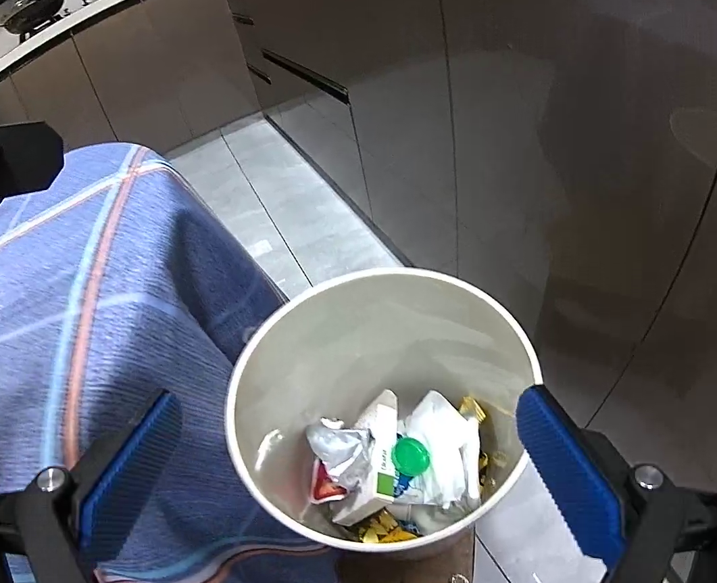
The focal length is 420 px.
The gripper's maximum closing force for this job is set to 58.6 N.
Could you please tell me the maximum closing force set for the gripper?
58.6 N
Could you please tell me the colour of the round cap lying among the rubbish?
The round cap is green.
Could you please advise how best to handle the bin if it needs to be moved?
Please grip it firmly by the rim and keep it upright so that the rubbish does not spill out.
Would you say the blue plaid tablecloth at (x=13, y=330) lies more than 4.5 in from where the camera is? Answer in JSON.
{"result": true}
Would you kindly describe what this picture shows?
A gripper's two blue-padded fingers are on either side of an open bin holding some rubbish, next to a plaid cloth in a kitchen with glossy cabinets and a tiled floor.
How far from the camera would you say the tiled floor at (x=283, y=201) is (inches)? Answer in JSON.
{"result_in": 49.3}
